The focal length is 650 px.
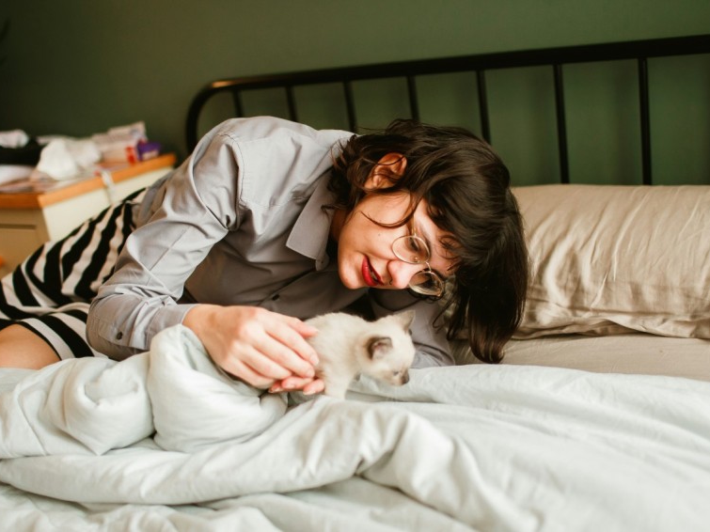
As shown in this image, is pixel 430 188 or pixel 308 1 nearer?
pixel 430 188

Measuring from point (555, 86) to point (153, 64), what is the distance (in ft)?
4.75

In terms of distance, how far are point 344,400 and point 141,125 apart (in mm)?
1818

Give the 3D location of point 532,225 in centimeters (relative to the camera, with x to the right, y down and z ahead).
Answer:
(38, -9, 141)

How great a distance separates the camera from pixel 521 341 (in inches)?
52.5

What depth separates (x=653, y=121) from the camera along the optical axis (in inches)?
63.8

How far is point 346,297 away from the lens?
4.44 ft

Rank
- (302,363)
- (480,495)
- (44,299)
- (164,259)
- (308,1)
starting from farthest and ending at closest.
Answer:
(308,1)
(44,299)
(164,259)
(302,363)
(480,495)

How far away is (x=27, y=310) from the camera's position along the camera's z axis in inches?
60.9

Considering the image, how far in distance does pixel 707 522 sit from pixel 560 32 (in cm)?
129

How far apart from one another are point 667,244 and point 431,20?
940mm

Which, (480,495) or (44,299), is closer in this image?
(480,495)

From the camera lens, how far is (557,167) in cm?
176

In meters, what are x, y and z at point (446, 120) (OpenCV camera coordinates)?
(0.26, -0.42, 1.86)

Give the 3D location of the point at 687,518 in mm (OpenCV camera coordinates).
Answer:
(350, 266, 691)

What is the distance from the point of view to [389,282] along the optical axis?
1085mm

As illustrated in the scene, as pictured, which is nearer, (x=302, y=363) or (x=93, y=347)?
(x=302, y=363)

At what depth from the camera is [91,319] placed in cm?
107

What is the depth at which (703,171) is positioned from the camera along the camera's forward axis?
159 cm

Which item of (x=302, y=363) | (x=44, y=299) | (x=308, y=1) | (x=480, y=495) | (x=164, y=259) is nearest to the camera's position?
(x=480, y=495)

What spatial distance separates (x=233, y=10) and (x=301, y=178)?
3.81 feet

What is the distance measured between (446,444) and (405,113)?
4.32 feet

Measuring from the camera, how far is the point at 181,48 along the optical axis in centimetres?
226
